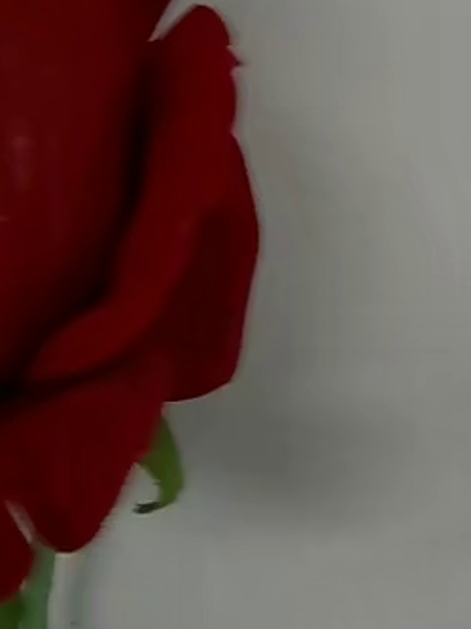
camera-to-spot at [241, 12] distance ... 4 in
estimated depth of the spot at [360, 148] ... 5 in
distance camera to the spot at [290, 89] ... 5 in
